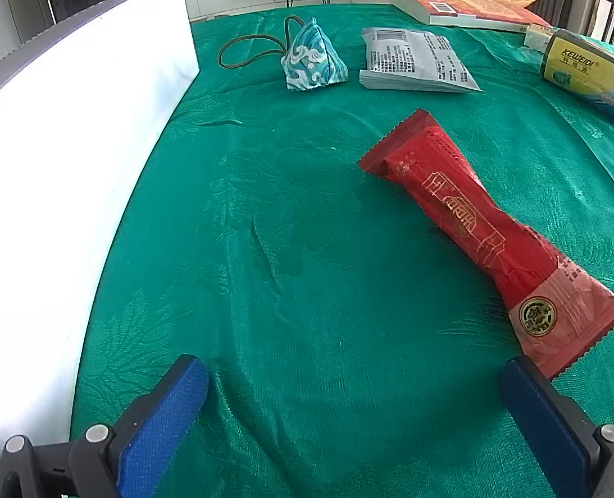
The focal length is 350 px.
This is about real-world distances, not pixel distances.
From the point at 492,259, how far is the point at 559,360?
4.5 cm

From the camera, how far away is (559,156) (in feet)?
0.556

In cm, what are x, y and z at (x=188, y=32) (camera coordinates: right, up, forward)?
(-11.1, 19.0, 25.0)

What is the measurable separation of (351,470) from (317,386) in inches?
1.19

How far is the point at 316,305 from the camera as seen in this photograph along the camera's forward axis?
0.127 m

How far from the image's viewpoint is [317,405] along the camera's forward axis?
10.4cm

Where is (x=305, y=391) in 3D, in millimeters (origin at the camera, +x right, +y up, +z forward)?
(-1, -47, 108)

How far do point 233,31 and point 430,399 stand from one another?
434 millimetres

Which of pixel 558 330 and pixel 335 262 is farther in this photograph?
pixel 335 262

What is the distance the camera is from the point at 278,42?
0.994 ft

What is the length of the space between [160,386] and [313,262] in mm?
76

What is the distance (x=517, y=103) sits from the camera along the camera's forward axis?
0.209 metres

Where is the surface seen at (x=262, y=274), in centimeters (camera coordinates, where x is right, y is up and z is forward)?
(-1.8, -1.0, 13.8)

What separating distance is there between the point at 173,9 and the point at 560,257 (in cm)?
30.0

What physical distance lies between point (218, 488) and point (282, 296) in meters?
0.074

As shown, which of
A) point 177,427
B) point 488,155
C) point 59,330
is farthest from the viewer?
point 488,155

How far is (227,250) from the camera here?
148mm

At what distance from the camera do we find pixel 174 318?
13.0 cm

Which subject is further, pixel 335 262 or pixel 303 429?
pixel 335 262

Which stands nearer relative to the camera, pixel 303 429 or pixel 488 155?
pixel 303 429

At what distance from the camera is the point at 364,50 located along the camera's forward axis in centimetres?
27.6

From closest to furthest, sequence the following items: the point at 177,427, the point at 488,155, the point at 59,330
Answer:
the point at 177,427
the point at 59,330
the point at 488,155

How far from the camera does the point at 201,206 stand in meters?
0.167
